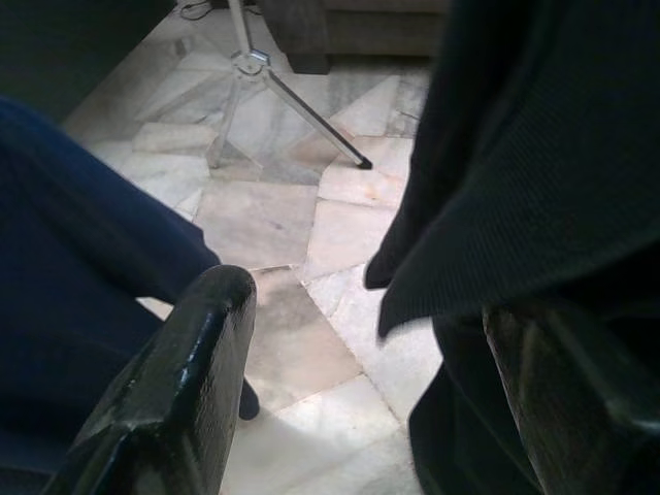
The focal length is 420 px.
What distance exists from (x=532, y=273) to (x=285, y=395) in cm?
72.5

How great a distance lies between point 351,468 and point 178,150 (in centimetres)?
94.0

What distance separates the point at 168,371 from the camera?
0.061 meters

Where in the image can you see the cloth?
[517, 155]

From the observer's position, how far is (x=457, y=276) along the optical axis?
81 mm

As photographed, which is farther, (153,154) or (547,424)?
(153,154)

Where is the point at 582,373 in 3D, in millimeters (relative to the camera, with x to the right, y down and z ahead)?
(38, 19, 63)

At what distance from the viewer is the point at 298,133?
1.135 m

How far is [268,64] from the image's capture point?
83.6 cm

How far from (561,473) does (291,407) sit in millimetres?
709

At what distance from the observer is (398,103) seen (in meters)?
1.141

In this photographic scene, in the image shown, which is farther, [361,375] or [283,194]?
[283,194]

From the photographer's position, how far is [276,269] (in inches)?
35.09

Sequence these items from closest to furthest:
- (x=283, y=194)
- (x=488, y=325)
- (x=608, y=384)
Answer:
(x=608, y=384)
(x=488, y=325)
(x=283, y=194)

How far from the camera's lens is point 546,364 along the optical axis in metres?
0.071

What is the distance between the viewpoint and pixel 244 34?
2.603ft

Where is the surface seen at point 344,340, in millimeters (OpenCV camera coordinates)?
(23, 172, 780)

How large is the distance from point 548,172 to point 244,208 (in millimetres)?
969
